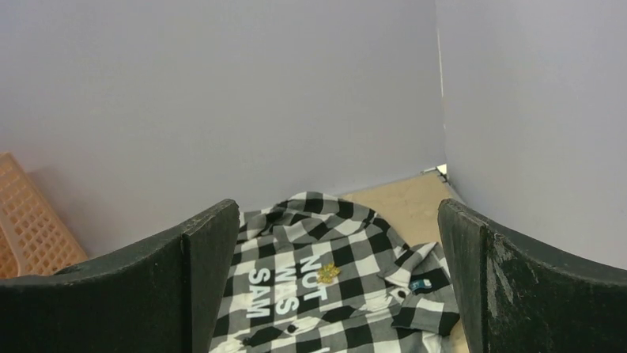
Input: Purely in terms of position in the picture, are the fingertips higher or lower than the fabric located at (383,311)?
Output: The fingertips are higher in the picture.
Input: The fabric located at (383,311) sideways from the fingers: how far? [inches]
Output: 2.4 inches to the right.
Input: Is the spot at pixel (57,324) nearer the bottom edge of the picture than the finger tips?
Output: Yes.
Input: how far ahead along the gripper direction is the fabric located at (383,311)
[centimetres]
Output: I'd say 6.6 centimetres.
